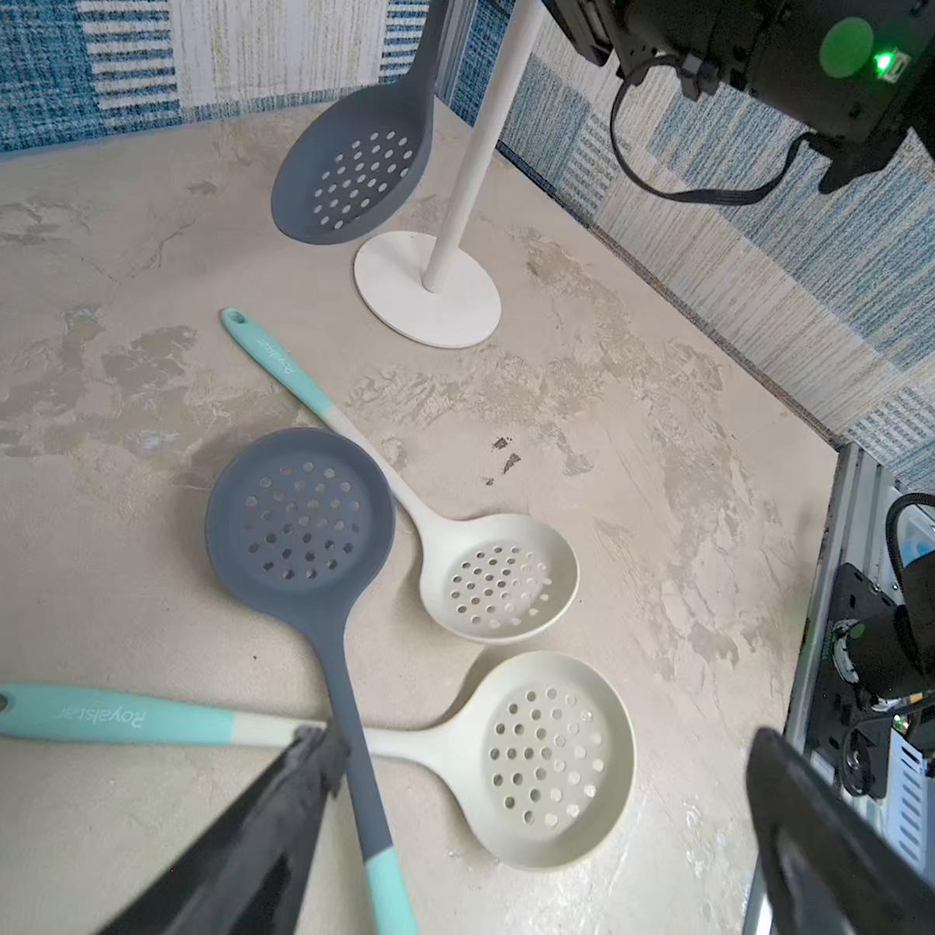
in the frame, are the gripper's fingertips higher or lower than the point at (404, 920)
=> higher
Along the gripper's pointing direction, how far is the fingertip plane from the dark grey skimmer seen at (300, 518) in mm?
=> 202 mm
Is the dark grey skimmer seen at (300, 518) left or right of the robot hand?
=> left
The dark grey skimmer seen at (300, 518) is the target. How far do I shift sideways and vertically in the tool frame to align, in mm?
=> 145 mm to the left, 86 mm down
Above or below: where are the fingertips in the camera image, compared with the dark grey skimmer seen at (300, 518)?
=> below
